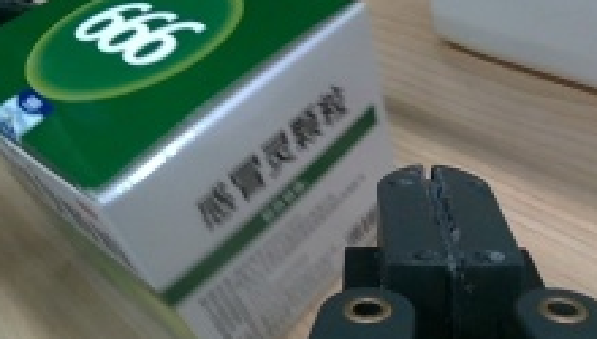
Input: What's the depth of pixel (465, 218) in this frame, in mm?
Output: 87 mm.
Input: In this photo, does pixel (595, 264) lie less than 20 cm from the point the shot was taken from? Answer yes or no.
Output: Yes.
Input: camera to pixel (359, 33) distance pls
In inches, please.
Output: 5.6 in.
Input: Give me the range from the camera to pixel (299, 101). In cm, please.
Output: 13.7 cm.
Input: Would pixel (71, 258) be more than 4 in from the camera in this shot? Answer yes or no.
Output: Yes.
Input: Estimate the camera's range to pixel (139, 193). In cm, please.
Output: 11.6 cm.
